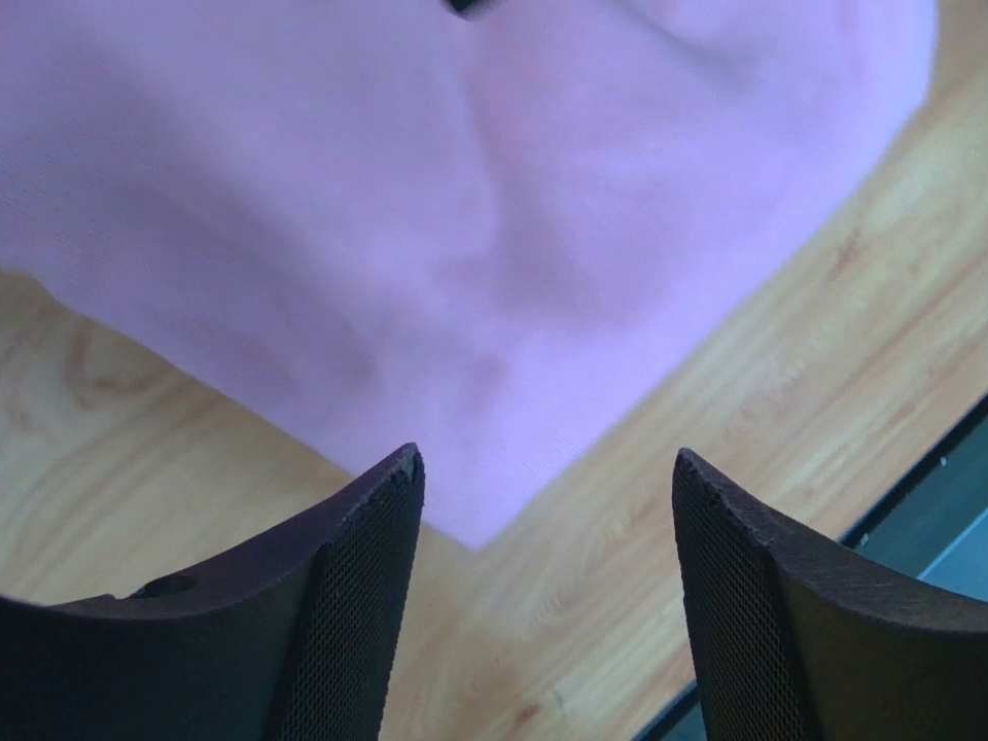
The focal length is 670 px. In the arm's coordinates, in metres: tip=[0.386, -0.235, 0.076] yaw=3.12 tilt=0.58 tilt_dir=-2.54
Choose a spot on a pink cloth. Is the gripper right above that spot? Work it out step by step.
Pink cloth: pixel (427, 217)
Where the gripper would land: (452, 349)
Offset right in the picture ≈ -0.004 m
Offset up in the picture ≈ 0.040 m
Picture right, in the arm's axes = (cos(yaw), sin(yaw)) = (cos(3.12), sin(3.12)) = (-1.000, 0.022)
Picture up, in the arm's axes = (-sin(yaw), cos(yaw)) = (-0.022, -1.000)
Move = offset right * picture right + offset up * picture up = -0.004 * (-1.000, 0.022) + 0.040 * (-0.022, -1.000) = (0.003, -0.040) m
New position = tip + move = (0.386, -0.235) + (0.003, -0.040) = (0.389, -0.275) m
Distance to move = sqrt(0.003^2 + (-0.040)^2) = 0.040 m
Lined up (within 0.02 m)? 0.040 >= 0.02, so no
